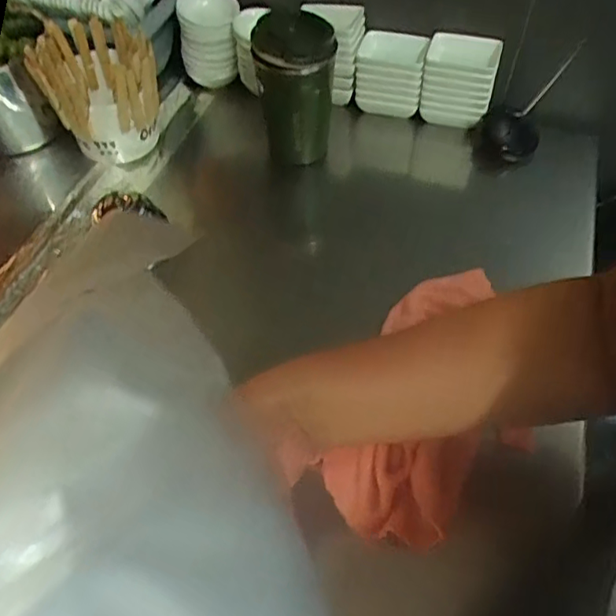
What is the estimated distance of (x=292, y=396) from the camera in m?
0.316

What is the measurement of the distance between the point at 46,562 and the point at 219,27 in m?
0.687

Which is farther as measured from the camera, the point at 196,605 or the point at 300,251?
the point at 300,251

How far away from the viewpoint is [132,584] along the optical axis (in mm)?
142

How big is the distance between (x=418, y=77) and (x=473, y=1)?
0.097 m

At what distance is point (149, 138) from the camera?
654 millimetres

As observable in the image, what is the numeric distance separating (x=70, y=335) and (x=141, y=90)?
1.680 ft

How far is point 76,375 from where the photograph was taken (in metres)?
0.150

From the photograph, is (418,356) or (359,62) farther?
(359,62)

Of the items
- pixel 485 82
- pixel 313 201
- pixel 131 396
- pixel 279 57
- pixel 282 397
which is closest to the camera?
pixel 131 396

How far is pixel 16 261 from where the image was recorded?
0.551m

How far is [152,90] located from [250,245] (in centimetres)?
26.8

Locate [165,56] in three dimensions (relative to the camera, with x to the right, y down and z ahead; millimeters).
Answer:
(-181, -320, 723)

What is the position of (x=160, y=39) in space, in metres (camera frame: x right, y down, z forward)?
(-0.184, -0.336, 0.712)

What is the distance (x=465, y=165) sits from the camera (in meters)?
0.695

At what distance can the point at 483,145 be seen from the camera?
26.00 inches

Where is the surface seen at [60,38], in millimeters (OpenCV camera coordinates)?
(-261, -284, 603)

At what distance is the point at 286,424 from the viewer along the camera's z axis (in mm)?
319

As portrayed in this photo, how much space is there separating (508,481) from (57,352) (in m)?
0.496

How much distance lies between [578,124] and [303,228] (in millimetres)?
367

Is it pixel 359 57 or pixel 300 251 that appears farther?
pixel 300 251

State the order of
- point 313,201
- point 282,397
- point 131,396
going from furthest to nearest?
point 313,201 → point 282,397 → point 131,396

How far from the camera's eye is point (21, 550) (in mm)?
117
